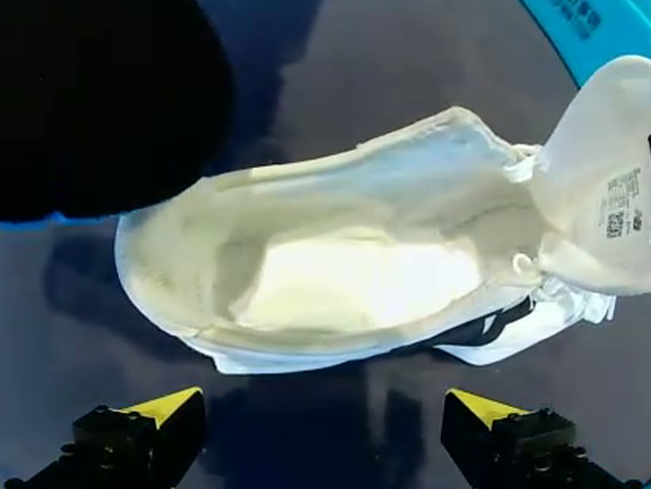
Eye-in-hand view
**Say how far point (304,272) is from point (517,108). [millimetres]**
252 millimetres

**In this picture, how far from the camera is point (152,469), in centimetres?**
6 centimetres

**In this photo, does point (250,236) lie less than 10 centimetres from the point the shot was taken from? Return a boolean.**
false

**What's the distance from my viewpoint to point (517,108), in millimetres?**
255 millimetres

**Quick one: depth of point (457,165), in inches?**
5 inches

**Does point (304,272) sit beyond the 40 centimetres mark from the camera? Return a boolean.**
false

